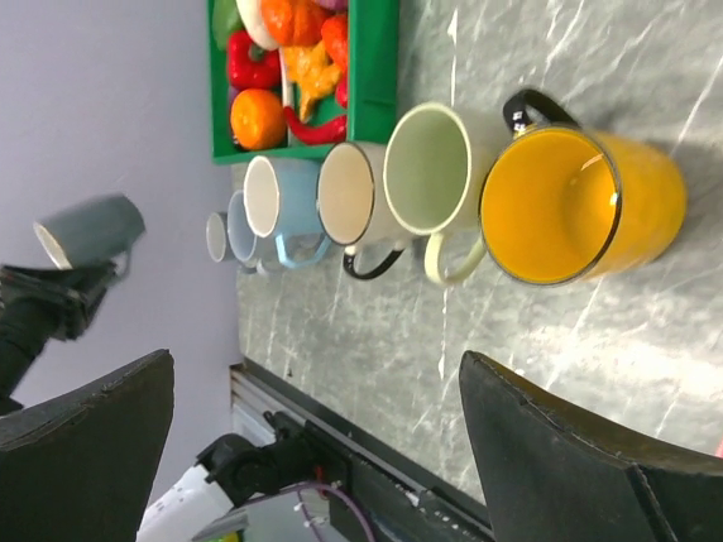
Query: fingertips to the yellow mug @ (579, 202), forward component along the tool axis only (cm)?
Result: approx. 19.0 cm
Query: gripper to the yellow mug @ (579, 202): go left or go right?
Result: right
